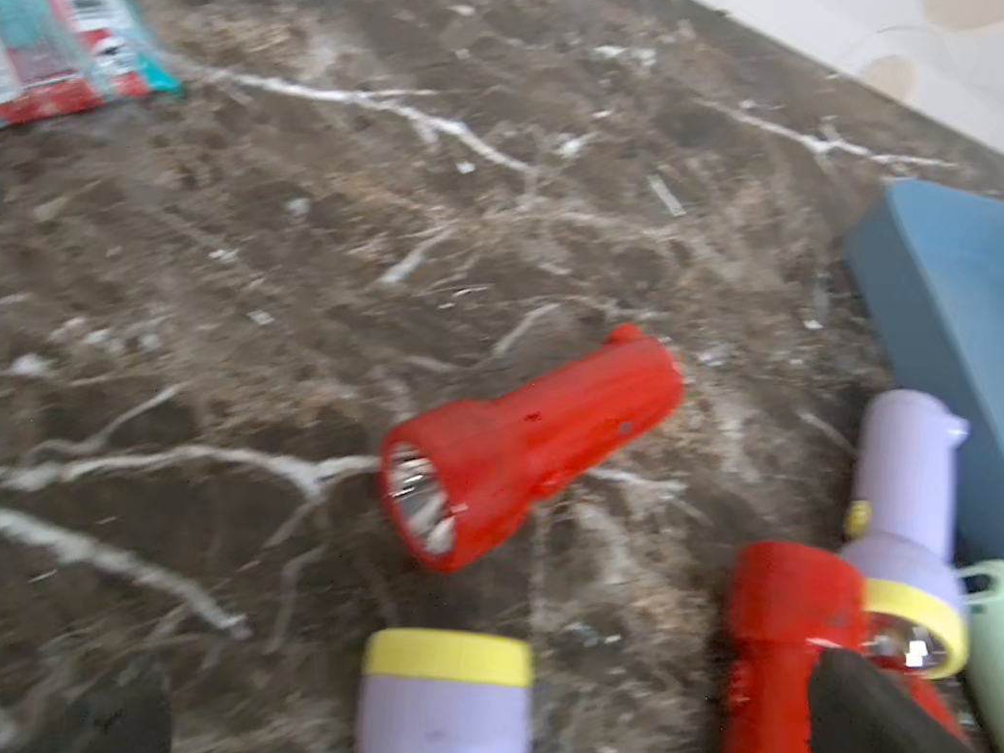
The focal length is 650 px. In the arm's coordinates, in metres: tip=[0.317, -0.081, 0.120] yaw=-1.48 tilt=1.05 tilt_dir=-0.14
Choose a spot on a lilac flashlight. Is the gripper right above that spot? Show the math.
Lilac flashlight: at (896, 549)
Spot straight below the gripper: (352, 707)
Offset right in the picture: about 0.208 m
Offset up in the picture: about 0.053 m
Picture right, in the arm's axes = (cos(yaw), sin(yaw)) = (cos(-1.48), sin(-1.48)) = (0.091, -0.996)
Picture up, in the arm's axes = (-sin(yaw), cos(yaw)) = (0.996, 0.091)
Move = offset right * picture right + offset up * picture up = 0.208 * (0.091, -0.996) + 0.053 * (0.996, 0.091) = (0.072, -0.202) m
Target = tip + move = (0.317, -0.081) + (0.072, -0.202) = (0.389, -0.283) m
Distance to move = sqrt(0.072^2 + (-0.202)^2) = 0.214 m
Lined up (within 0.02 m)? 0.214 >= 0.02, so no
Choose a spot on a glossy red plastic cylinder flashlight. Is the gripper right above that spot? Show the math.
Glossy red plastic cylinder flashlight: at (794, 605)
Spot straight below the gripper: (352, 707)
Offset right in the picture: about 0.148 m
Offset up in the picture: about 0.031 m
Picture right, in the arm's axes = (cos(yaw), sin(yaw)) = (cos(-1.48), sin(-1.48)) = (0.091, -0.996)
Picture up, in the arm's axes = (-sin(yaw), cos(yaw)) = (0.996, 0.091)
Move = offset right * picture right + offset up * picture up = 0.148 * (0.091, -0.996) + 0.031 * (0.996, 0.091) = (0.044, -0.145) m
Target = tip + move = (0.317, -0.081) + (0.044, -0.145) = (0.361, -0.226) m
Distance to move = sqrt(0.044^2 + (-0.145)^2) = 0.152 m
Lined up (within 0.02 m)? 0.152 >= 0.02, so no
